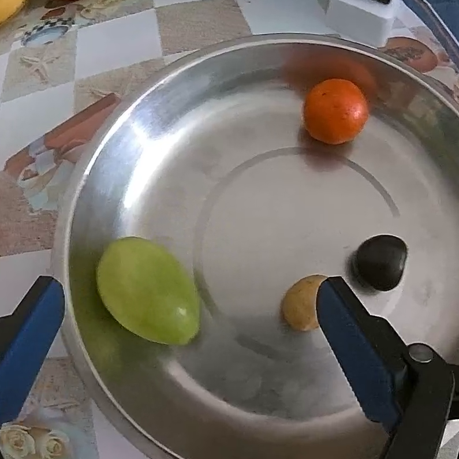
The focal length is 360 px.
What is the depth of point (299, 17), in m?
0.24
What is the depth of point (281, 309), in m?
0.16
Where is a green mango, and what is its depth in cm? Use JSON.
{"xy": [146, 289], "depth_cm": 13.9}
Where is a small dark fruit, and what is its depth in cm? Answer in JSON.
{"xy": [380, 258], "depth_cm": 14.2}
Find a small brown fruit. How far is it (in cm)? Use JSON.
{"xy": [299, 310], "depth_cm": 14.1}
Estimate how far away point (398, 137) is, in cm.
18.1
